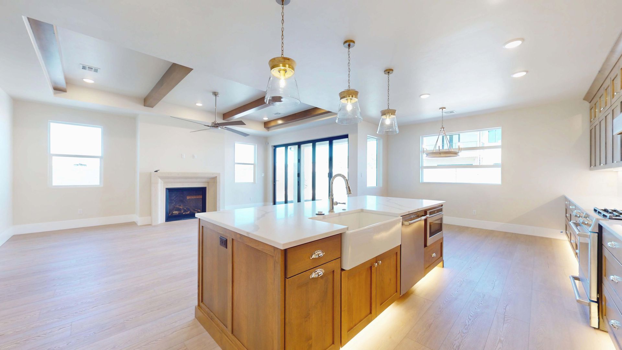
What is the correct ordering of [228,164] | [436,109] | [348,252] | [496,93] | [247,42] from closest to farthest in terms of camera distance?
[348,252], [247,42], [496,93], [436,109], [228,164]

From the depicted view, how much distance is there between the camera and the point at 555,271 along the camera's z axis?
2934mm

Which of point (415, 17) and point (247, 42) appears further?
point (247, 42)

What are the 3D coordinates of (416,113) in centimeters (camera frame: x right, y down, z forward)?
(234, -136, 525)

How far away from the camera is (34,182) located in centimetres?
468

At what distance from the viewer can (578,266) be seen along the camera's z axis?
2.65 m

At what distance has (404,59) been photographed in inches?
110

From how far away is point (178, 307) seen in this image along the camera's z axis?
7.13ft

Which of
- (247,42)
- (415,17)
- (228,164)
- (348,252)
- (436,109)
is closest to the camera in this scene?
(348,252)

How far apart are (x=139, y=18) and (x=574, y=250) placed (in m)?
5.81

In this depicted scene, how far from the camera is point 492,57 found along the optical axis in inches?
106

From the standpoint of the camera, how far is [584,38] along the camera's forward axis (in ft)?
7.52

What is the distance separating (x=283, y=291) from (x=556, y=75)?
4.45 meters

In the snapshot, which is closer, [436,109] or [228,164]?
[436,109]

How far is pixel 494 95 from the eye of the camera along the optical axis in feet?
13.1

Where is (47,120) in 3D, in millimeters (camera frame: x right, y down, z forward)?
(-5366, -1117, 4789)

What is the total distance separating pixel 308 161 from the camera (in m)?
7.21

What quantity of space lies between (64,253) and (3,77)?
2666 mm

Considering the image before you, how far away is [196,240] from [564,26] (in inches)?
216

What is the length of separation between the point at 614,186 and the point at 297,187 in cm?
655

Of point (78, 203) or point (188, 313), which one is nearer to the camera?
point (188, 313)

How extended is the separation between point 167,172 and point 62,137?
2066 mm

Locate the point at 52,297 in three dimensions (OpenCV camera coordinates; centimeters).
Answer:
(-253, 120, 231)
